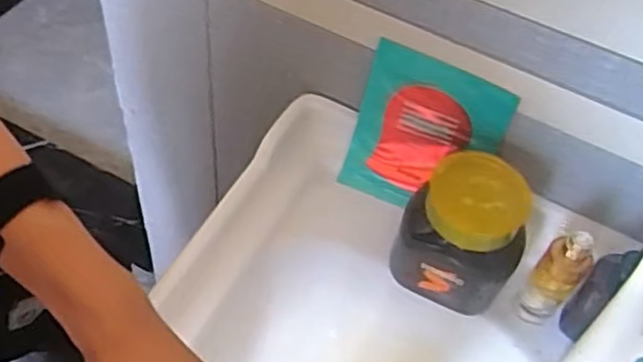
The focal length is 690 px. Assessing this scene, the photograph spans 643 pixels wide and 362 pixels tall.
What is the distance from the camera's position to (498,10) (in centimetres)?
60.7

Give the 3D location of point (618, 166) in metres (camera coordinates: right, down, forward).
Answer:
(0.279, -0.013, 0.655)

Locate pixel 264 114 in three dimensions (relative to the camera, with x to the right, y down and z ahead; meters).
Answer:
(-0.071, -0.083, 0.849)

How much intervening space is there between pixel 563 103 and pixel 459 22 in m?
0.121

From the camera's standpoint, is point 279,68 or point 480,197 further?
point 279,68

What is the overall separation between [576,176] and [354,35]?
262 millimetres

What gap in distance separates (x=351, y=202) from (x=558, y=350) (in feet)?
0.826

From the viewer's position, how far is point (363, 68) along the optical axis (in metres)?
0.721

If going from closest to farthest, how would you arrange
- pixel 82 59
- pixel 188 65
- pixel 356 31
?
pixel 356 31
pixel 188 65
pixel 82 59

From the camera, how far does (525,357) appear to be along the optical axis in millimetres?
662

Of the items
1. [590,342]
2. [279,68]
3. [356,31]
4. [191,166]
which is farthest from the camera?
[191,166]

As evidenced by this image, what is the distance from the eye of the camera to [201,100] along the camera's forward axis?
0.899m

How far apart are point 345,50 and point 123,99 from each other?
1.366ft

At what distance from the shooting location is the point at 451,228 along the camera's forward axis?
59.9 centimetres

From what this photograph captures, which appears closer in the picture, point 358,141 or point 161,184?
point 358,141

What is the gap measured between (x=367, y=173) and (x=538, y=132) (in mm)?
184

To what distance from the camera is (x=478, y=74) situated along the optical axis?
0.660 metres

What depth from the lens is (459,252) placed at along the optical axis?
62.7cm

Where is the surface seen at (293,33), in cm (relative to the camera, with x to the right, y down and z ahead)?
(-3.0, -16.0, 73.8)

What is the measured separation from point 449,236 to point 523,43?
18.4 centimetres

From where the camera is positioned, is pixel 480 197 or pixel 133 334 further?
pixel 480 197

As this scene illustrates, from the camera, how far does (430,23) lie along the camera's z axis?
25.50 inches

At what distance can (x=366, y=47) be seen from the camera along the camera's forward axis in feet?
2.301
